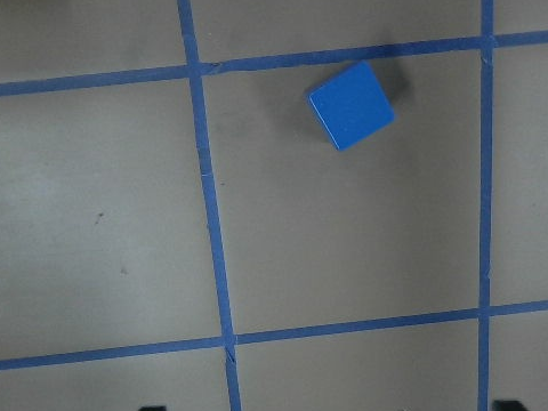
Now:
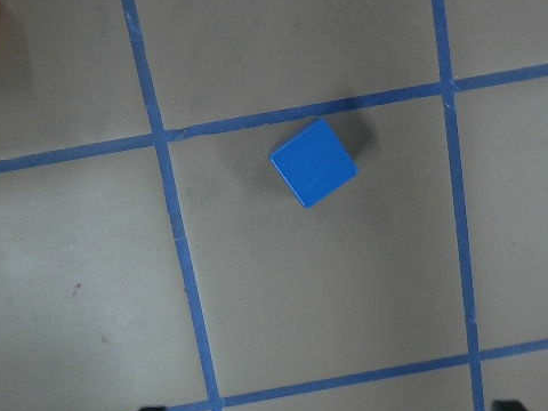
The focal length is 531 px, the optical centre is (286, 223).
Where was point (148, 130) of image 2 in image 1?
[183, 61]
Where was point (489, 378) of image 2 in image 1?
[496, 334]
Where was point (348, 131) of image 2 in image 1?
[384, 79]
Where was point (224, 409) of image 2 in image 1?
[236, 346]
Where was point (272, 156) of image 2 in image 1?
[310, 96]
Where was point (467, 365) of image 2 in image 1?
[476, 320]
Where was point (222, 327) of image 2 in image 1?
[241, 266]
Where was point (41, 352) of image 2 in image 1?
[59, 278]
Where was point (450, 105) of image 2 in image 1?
[487, 60]
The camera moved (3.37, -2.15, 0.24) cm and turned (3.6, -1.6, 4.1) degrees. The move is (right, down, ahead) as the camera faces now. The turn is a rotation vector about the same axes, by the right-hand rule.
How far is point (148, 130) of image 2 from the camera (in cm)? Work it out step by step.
In image 1: (183, 61)
Lens distortion: small
With the camera's turn undone = (183, 61) rotated by (-3.6, 1.6, -4.1) degrees = (190, 105)
Disparity in x = 190 − 148 = 42 px
Pixels from centre = 190 − 286 = -96 px
Depth = (focal length × move right − pixels from centre × move ahead) / disparity = (531 × 3.37 − (-96) × 0.24) / 42 = (1789.47 − (-23.04)) / 42 = 1812.51 / 42 = 43.2 cm
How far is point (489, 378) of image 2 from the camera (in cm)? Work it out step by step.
In image 1: (496, 334)
Lens distortion: small
With the camera's turn undone = (496, 334) rotated by (-3.6, 1.6, -4.1) degrees = (525, 354)
Disparity in x = 525 − 489 = 36 px
Pixels from centre = 525 − 286 = 239 px
Depth = (focal length × move right − pixels from centre × move ahead) / disparity = (531 × 3.37 − 239 × 0.24) / 36 = (1789.47 − 57.36) / 36 = 1732.11 / 36 = 48.1 cm
